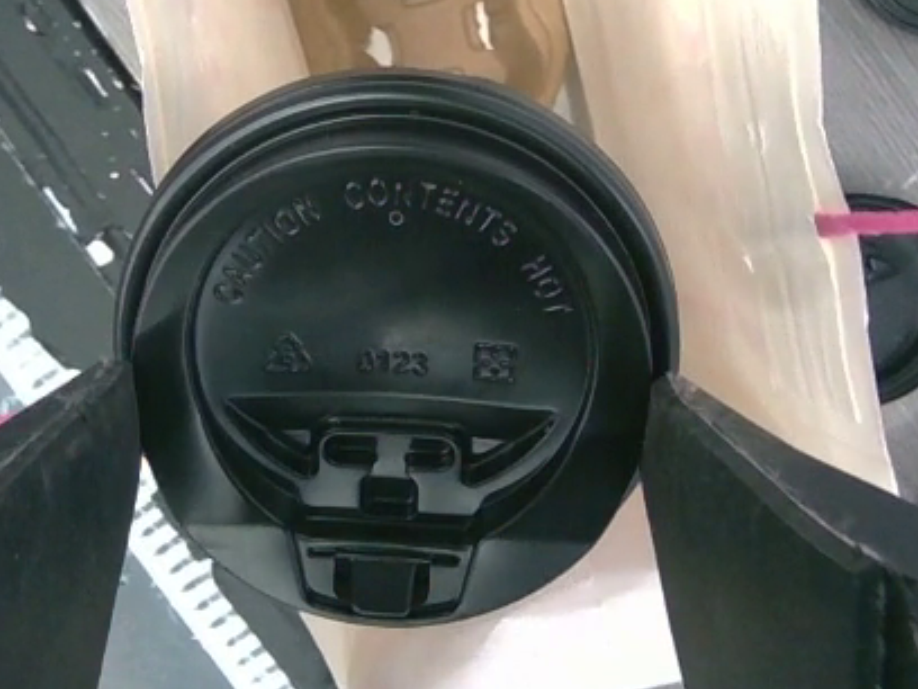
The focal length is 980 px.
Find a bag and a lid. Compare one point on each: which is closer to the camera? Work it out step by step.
Bag: pixel (705, 25), depth: about 21.3 cm
Lid: pixel (399, 296), depth: about 13.7 cm
Comparison: 13.7 < 21.3
Closer: lid
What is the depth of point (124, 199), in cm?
45.1
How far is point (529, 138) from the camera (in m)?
0.13
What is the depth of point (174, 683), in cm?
46.8
